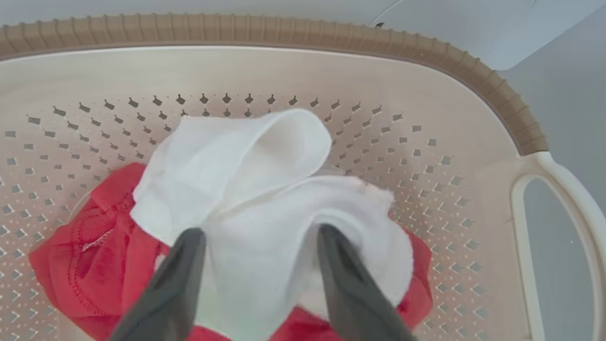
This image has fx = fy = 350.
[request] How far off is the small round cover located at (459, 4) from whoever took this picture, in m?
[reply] 0.270 m
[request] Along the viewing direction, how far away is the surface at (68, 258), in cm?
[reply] 17.0 cm
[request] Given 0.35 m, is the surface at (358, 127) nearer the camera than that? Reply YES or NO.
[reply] YES
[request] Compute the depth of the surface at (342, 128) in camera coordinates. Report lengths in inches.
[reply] 8.1 in
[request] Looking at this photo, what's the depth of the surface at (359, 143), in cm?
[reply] 20.7 cm
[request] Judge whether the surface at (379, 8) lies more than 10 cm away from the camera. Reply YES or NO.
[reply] YES
